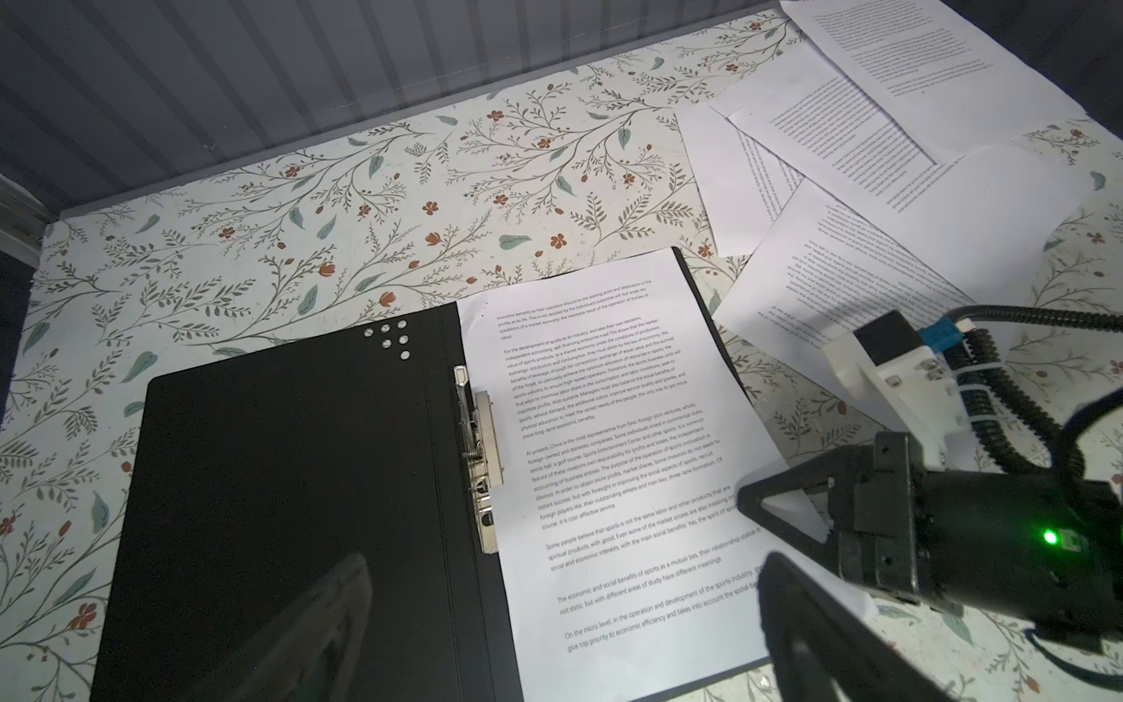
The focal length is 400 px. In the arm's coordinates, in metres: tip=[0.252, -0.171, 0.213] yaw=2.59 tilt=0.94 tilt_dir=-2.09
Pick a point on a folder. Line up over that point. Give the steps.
Folder: at (291, 486)
Spot straight below the gripper: (572, 573)
Error right in the image: about -0.216 m
Error up in the image: about 0.056 m
Image right, in the arm's axes = (cos(yaw), sin(yaw)) = (cos(2.59), sin(2.59)) = (-0.852, 0.524)
Image up, in the arm's axes = (-sin(yaw), cos(yaw)) = (-0.524, -0.852)
Move = error right * image right + error up * image up = -0.216 * (-0.852, 0.524) + 0.056 * (-0.524, -0.852) = (0.155, -0.161) m
New position = tip + move = (0.252, -0.171) + (0.155, -0.161) = (0.407, -0.332) m
Distance to move = sqrt(0.155^2 + (-0.161)^2) = 0.223 m
Already lined up (within 0.02 m)? 0.223 >= 0.02, so no
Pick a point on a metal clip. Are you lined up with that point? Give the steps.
Metal clip: at (480, 449)
Spot straight below the gripper: (572, 573)
Error right in the image: about -0.069 m
Error up in the image: about 0.078 m
Image right, in the arm's axes = (cos(yaw), sin(yaw)) = (cos(2.59), sin(2.59)) = (-0.852, 0.524)
Image up, in the arm's axes = (-sin(yaw), cos(yaw)) = (-0.524, -0.852)
Move = error right * image right + error up * image up = -0.069 * (-0.852, 0.524) + 0.078 * (-0.524, -0.852) = (0.018, -0.103) m
New position = tip + move = (0.252, -0.171) + (0.018, -0.103) = (0.270, -0.274) m
Distance to move = sqrt(0.018^2 + (-0.103)^2) = 0.105 m
Lined up (within 0.02 m)? 0.105 >= 0.02, so no
